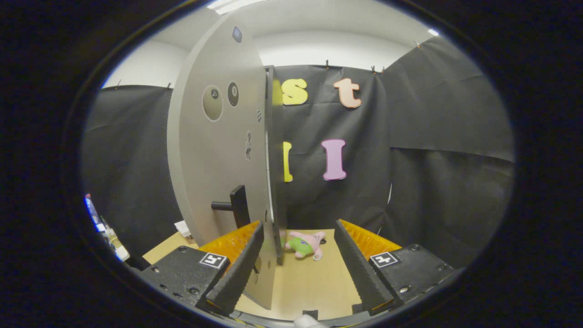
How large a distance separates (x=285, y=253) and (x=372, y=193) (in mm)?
749

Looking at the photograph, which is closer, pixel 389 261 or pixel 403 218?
pixel 389 261

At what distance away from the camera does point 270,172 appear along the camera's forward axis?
17.62 inches

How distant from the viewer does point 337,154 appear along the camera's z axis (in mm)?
943

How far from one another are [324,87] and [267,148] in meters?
0.78

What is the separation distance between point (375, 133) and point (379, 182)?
0.40 meters

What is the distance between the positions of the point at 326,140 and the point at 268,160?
1.948 ft

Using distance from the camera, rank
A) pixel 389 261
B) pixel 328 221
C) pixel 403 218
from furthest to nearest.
1. pixel 328 221
2. pixel 403 218
3. pixel 389 261

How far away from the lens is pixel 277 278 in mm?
484

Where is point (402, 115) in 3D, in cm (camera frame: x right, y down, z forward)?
(67.3, -39.6, 69.7)

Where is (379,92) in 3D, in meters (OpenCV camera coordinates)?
(0.616, -0.651, 0.827)

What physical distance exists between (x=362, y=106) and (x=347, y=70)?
37.0cm

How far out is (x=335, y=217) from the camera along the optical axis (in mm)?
1047

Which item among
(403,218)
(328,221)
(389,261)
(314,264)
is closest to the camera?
(389,261)

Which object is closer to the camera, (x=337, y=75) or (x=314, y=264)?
(x=314, y=264)

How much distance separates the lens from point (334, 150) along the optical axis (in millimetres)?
938

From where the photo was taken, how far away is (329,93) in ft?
2.86

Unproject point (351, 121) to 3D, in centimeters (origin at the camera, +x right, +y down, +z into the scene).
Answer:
(36.8, -36.5, 89.3)

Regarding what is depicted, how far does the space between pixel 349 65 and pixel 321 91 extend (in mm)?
395

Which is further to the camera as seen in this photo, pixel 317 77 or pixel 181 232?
pixel 317 77

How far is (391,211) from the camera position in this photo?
2.966ft

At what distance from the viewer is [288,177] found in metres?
0.99

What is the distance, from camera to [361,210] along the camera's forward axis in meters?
1.02
